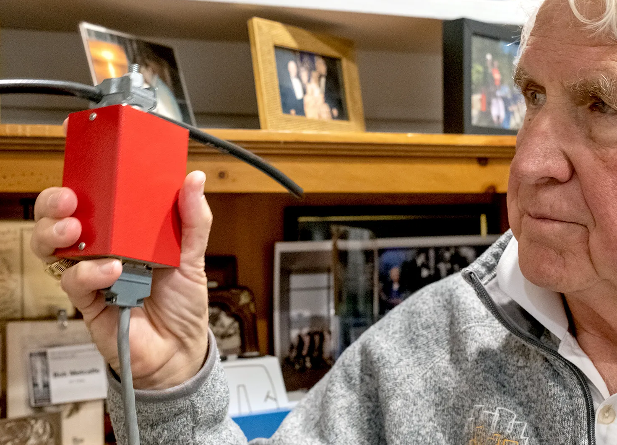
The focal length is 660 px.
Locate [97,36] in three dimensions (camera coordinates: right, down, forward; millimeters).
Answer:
(-349, -308, 1103)

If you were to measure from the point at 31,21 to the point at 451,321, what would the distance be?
3.01ft

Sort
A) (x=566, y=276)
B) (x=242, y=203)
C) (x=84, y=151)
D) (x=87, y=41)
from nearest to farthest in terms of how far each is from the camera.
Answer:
(x=84, y=151) < (x=566, y=276) < (x=87, y=41) < (x=242, y=203)

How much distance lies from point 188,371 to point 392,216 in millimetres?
829

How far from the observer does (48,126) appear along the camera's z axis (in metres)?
0.97

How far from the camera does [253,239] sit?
1.40m

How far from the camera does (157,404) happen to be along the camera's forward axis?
69cm

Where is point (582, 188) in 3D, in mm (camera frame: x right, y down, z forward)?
(284, -35, 681)

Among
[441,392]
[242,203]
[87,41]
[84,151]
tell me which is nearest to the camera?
[84,151]

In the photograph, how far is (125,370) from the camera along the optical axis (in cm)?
55

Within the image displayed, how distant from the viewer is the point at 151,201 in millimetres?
558

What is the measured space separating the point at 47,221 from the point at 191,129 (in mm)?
154

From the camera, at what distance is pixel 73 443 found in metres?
1.16

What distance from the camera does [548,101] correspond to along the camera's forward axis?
0.72m

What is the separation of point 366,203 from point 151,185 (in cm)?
94

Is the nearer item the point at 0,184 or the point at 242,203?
the point at 0,184

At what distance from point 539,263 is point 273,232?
2.55ft

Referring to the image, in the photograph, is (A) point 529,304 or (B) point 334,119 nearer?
(A) point 529,304

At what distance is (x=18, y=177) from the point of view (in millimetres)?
989

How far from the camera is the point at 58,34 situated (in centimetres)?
128

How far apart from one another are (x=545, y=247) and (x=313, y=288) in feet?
2.44

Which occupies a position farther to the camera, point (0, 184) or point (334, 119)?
point (334, 119)

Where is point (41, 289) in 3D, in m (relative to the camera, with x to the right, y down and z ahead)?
(-0.48, 0.12, 1.20)
